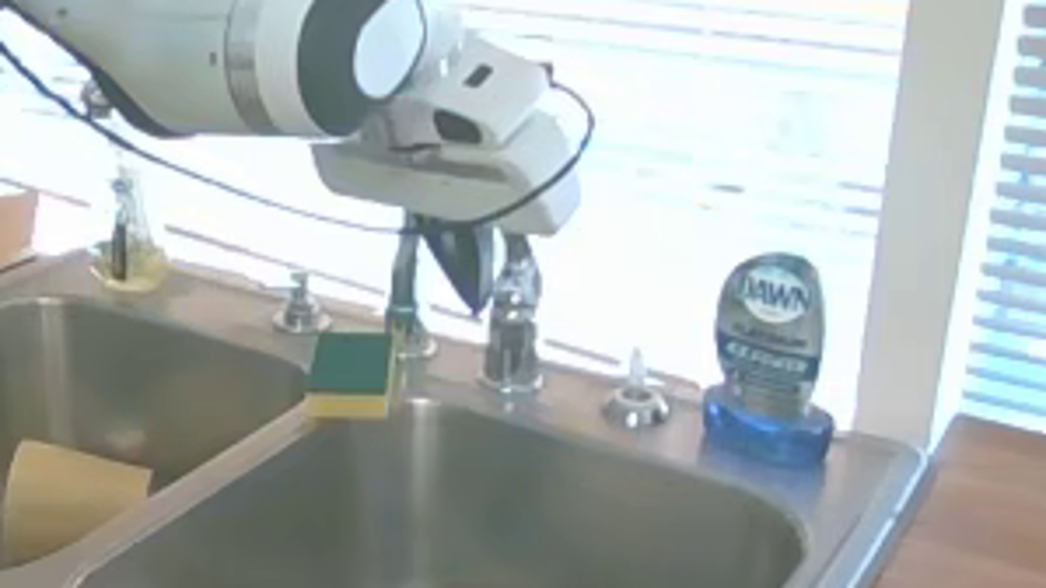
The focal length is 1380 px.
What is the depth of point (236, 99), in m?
0.74
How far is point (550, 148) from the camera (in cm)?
82.6
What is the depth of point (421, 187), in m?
0.90
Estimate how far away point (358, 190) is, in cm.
94.3
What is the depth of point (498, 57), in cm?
82.8
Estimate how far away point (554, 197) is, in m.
0.83
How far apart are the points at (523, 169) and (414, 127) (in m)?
0.07
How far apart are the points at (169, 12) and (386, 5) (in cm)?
12.0
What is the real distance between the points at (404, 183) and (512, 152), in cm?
11.1
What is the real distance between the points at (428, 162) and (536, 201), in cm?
8.6
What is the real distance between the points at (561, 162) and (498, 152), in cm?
4.6
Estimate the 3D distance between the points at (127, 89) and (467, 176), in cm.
22.1
